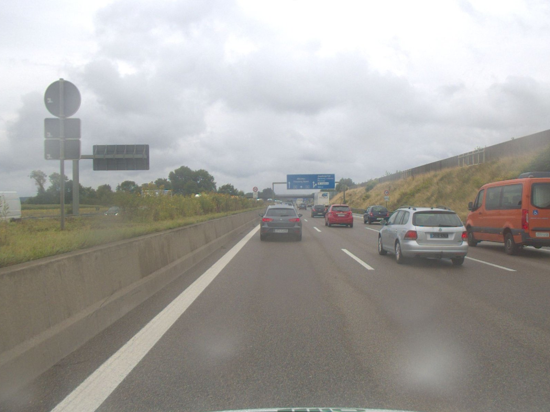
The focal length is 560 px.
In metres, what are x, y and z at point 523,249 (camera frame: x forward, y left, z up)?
(16.71, -7.58, -1.26)

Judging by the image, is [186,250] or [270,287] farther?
[186,250]

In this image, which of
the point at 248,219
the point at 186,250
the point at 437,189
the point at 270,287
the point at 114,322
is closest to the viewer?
the point at 114,322

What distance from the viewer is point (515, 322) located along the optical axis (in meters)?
7.32

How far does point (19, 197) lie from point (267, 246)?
22323 millimetres

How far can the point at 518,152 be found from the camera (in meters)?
59.3

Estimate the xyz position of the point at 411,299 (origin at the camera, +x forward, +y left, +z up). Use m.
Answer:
(8.92, -2.20, -1.44)

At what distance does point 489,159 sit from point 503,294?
208 ft

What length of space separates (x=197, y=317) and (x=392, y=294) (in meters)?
3.65

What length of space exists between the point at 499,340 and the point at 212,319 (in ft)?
11.5

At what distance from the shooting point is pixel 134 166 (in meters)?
67.6

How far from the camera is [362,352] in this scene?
575cm

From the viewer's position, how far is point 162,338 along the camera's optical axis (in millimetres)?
6287

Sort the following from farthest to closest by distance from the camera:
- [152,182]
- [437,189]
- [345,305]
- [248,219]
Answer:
[437,189], [248,219], [152,182], [345,305]

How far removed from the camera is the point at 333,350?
595 centimetres

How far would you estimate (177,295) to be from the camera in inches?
369

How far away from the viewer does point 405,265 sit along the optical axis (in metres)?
13.6

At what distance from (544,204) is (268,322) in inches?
449

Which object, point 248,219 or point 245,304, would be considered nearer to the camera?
point 245,304

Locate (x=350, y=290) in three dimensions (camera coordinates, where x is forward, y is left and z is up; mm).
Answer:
(9827, -1336, -1439)

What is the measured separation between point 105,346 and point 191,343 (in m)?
0.90

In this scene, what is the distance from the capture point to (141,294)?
8.40m

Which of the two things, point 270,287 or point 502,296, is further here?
point 270,287
